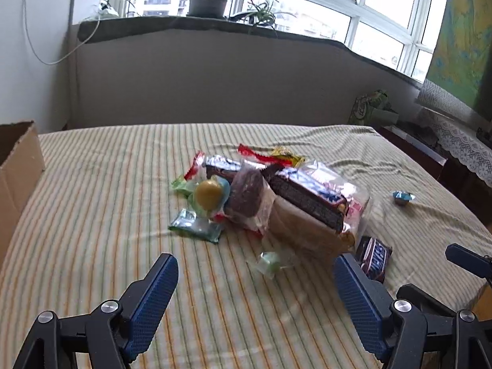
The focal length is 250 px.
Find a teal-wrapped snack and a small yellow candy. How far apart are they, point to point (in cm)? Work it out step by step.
Teal-wrapped snack: at (188, 223), depth ~ 20.5 cm
Small yellow candy: at (208, 193), depth ~ 20.7 cm
Difference across the image ~ 3.2 cm
Depth difference = 20.7 - 20.5 = 0.2 cm
Distance = sqrt(difference across the image**2 + depth difference**2) = sqrt(3.2**2 + 0.2**2) = 3.2 cm
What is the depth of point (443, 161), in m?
0.757
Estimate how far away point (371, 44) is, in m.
1.583
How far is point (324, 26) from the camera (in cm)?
142.5
